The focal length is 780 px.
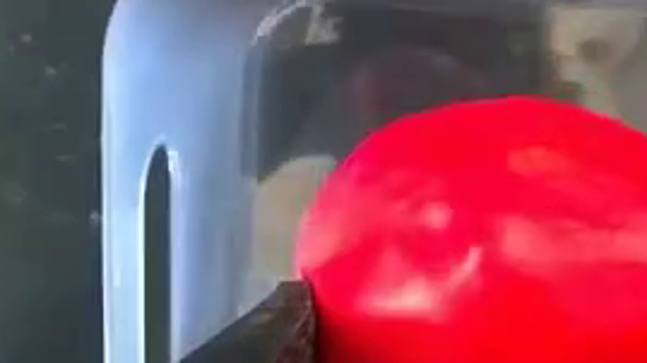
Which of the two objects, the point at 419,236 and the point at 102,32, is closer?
the point at 419,236

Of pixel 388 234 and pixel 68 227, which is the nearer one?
pixel 388 234

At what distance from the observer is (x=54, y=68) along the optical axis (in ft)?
0.701

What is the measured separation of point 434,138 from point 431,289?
0.068 feet

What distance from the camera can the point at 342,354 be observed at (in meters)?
0.097

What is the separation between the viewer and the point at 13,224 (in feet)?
0.730

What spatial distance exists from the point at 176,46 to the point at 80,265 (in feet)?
0.216

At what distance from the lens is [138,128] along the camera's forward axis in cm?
21.4

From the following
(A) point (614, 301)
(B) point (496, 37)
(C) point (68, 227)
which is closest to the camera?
(A) point (614, 301)

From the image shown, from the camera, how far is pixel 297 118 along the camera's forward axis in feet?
0.689

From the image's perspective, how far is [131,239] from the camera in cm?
22.1

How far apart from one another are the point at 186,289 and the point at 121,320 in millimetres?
21

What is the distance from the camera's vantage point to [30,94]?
0.706ft

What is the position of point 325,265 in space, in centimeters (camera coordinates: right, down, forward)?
(0.1, 1.1, 10.0)

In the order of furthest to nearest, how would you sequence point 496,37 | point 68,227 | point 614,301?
1. point 68,227
2. point 496,37
3. point 614,301

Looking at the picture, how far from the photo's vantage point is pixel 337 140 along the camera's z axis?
0.684 feet

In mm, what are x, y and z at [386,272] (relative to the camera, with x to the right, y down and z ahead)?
(8, 11, 94)

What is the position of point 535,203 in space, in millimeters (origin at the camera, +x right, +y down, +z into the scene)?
(25, 3, 90)

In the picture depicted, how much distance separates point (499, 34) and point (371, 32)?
0.033 metres

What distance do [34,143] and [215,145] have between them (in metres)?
0.047

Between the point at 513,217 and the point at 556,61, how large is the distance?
122 mm

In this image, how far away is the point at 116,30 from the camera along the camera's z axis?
21.0 cm

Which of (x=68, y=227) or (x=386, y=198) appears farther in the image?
(x=68, y=227)
